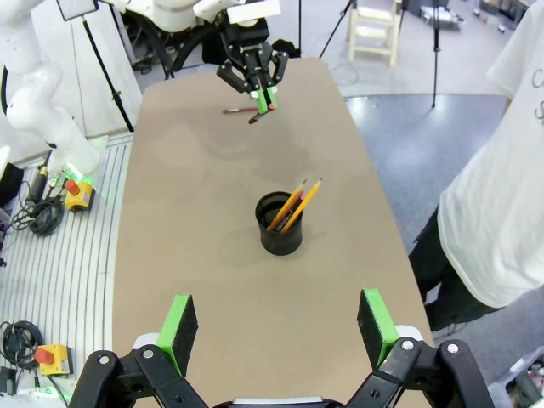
Is the spot at x=312, y=350 or the spot at x=54, y=184 the nearer one? Format: JSON
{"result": "spot at x=312, y=350"}

How far is the spot at x=374, y=73 from me, looking through this camera? (Unit: inches) Format: JSON
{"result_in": 95.6}

Estimate how far from the lens the spot at x=463, y=193 is. (Unit: inches) Format: JSON
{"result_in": 23.5}

Estimate how far from the lens the spot at x=131, y=58 is. (Unit: inches) Format: JSON
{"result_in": 108.9}

